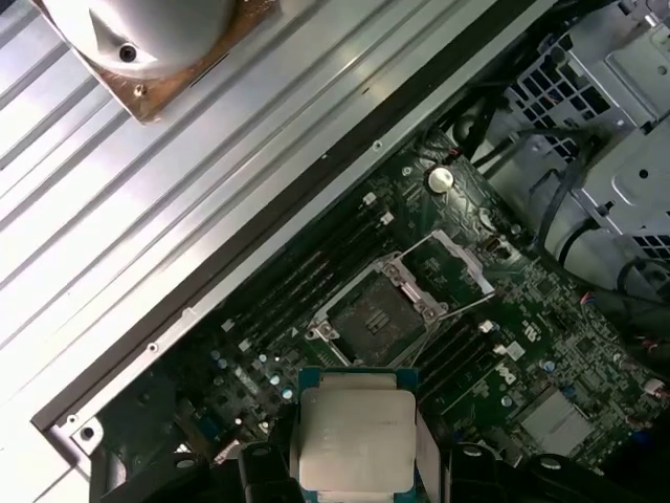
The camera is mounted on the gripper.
<question>Quick one: point column 387, row 411 or point column 262, row 447, which is farther out from the camera? Reply in plain English.</question>
<answer>Point column 387, row 411, it's more distant.</answer>
<question>Tell me the distance from the viewpoint to point column 559, row 81. Reply in plain English.</question>
<answer>I'd say 28.4 cm.</answer>
<question>Tell me the distance between the camera and point column 210, row 56. Reply in plain English.</question>
<answer>Point column 210, row 56 sits about 34.8 cm away.</answer>
<question>Can you tell how far point column 121, row 240 is from the camera? Reply in plain English.</question>
<answer>About 36.0 cm from the camera.</answer>
<question>Depth of point column 68, row 201 from the viewer? Reply in plain English.</question>
<answer>I'd say 35.9 cm.</answer>
<question>For the log: distance between point column 121, row 240 and point column 559, row 81? Reply in plain English.</question>
<answer>Straight line: 36.4 cm.</answer>
